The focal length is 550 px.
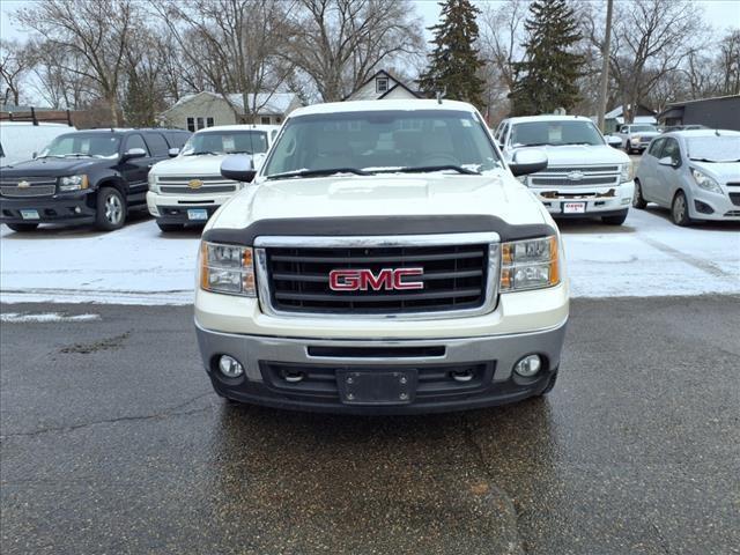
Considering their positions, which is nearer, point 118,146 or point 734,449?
point 734,449

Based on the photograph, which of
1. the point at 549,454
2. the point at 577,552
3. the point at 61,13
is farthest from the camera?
the point at 61,13

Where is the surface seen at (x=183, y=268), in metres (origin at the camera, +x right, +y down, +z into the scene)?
(-2.52, -0.12, 7.46)

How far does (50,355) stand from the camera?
15.0 feet

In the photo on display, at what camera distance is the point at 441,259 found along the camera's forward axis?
256 centimetres

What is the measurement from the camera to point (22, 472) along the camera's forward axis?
2.90 meters

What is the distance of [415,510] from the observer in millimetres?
2521

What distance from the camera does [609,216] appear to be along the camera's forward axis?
9609mm

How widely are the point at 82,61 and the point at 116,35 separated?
12.7ft

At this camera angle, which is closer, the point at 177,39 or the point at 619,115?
the point at 177,39

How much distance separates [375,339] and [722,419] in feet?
7.35

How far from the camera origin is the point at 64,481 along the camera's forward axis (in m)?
2.81

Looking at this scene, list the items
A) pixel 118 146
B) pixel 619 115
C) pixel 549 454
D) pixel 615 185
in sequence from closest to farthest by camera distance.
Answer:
pixel 549 454 < pixel 615 185 < pixel 118 146 < pixel 619 115

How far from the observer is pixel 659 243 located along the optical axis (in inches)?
329

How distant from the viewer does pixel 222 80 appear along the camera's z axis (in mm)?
44156

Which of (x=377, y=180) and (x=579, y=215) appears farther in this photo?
(x=579, y=215)

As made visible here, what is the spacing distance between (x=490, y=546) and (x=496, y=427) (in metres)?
0.97

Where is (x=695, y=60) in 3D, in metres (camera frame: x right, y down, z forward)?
(40.34, -26.87, 68.56)

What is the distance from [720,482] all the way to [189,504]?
2.54m

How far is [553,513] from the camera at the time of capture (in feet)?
8.10

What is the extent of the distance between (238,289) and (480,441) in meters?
1.56

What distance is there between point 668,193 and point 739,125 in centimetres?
2695

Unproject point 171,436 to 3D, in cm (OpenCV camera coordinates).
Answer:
(-115, 92, 320)
